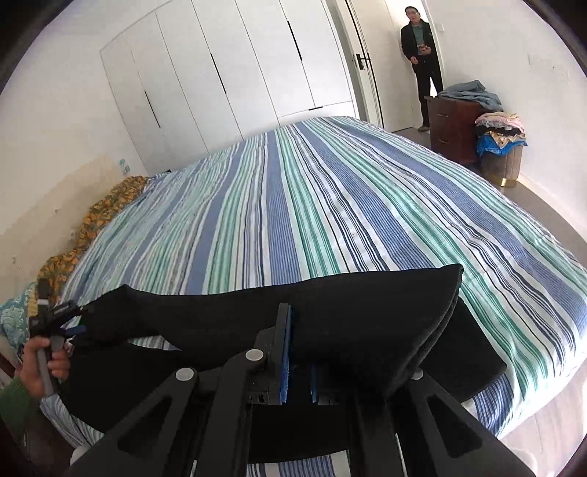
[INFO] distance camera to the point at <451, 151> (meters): 1.31
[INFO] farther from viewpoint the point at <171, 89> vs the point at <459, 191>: point at <171, 89>
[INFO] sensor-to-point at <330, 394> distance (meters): 0.06
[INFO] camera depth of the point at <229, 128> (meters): 1.88
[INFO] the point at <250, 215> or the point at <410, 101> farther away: point at <410, 101>
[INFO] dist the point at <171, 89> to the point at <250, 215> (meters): 2.00
